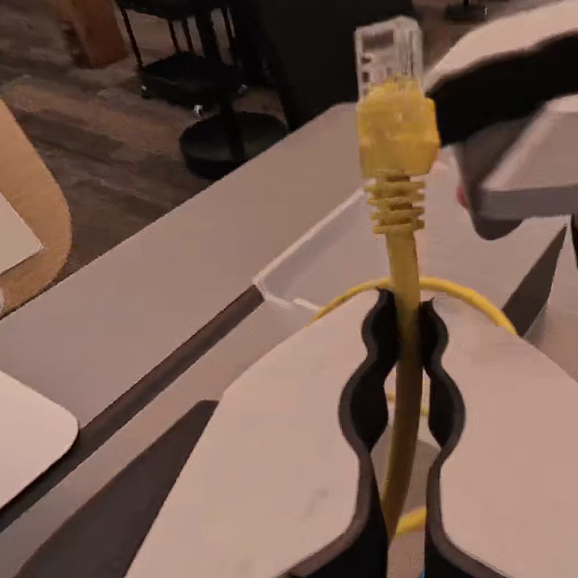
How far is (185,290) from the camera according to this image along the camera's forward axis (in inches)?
22.27

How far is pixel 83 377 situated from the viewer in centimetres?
49.7

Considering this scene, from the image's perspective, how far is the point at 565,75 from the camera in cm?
14.4

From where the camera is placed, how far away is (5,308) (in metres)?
0.37

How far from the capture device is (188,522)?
76mm

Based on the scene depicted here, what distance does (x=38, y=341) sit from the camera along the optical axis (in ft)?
1.77
